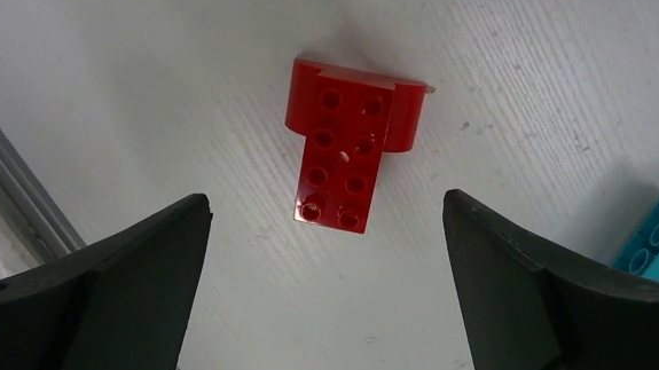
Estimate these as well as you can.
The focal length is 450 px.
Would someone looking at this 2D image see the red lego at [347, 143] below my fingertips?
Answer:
no
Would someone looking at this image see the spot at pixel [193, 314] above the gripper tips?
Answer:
no
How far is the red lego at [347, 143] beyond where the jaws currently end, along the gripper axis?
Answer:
approx. 3.3 cm
